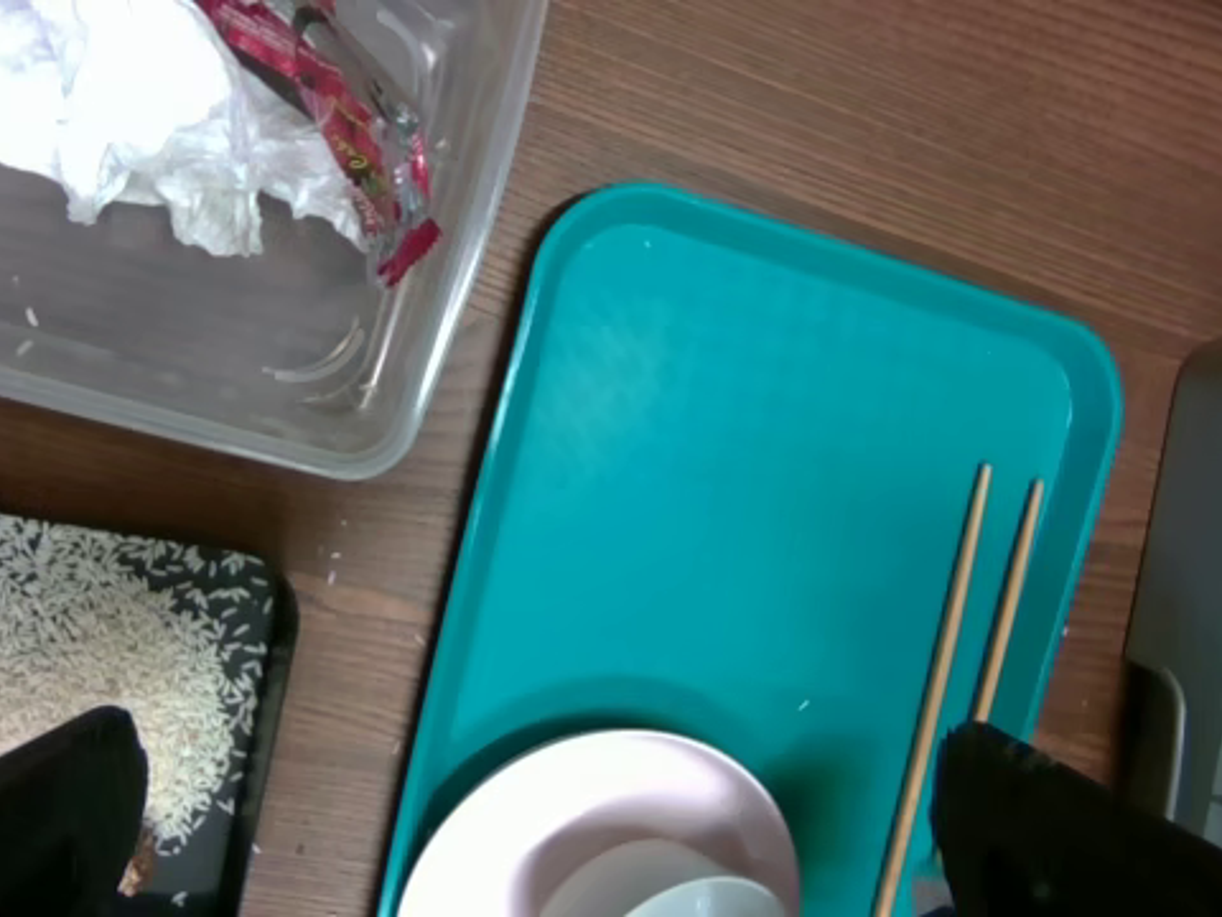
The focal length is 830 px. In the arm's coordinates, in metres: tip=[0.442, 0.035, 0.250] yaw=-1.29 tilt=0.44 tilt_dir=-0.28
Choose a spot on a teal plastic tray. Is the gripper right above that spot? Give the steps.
Teal plastic tray: pixel (770, 385)
Going straight down, the gripper lands at: (388, 485)
Error right in the picture ≈ 0.170 m
Error up in the picture ≈ 0.044 m
Picture right, in the arm's axes = (cos(yaw), sin(yaw)) = (cos(-1.29), sin(-1.29)) = (0.277, -0.961)
Picture up, in the arm's axes = (-sin(yaw), cos(yaw)) = (0.961, 0.277)
Move = error right × picture right + error up × picture up = 0.170 × (0.277, -0.961) + 0.044 × (0.961, 0.277) = (0.089, -0.151) m
New position = tip + move = (0.442, 0.035) + (0.089, -0.151) = (0.531, -0.116) m
Distance to move = √(0.089² + (-0.151)²) = 0.175 m
Lined up (within 0.02 m)? 0.175 ≥ 0.02, so no
